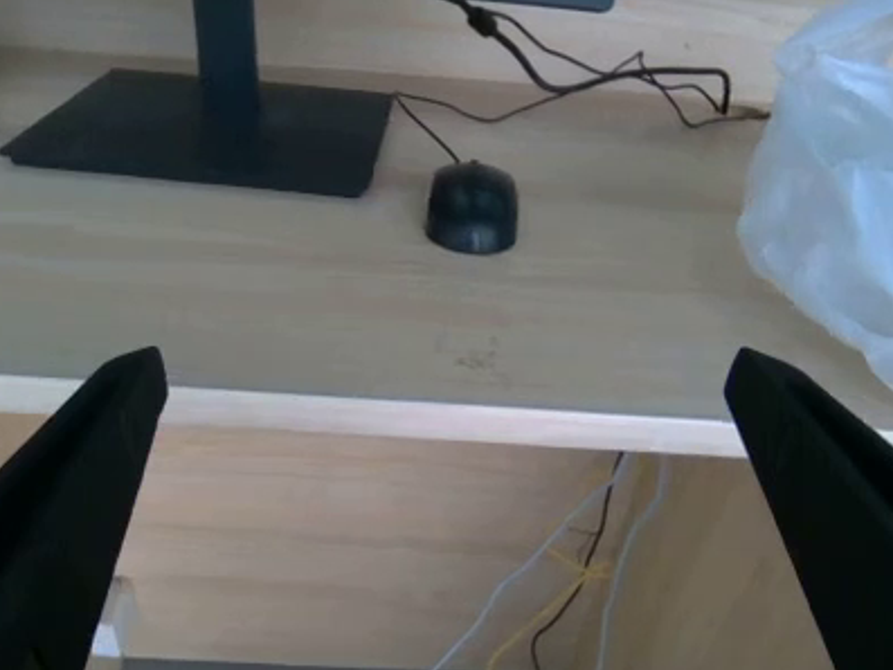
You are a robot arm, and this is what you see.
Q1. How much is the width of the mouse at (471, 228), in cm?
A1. About 5 cm

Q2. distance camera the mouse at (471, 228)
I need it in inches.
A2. About 16 in

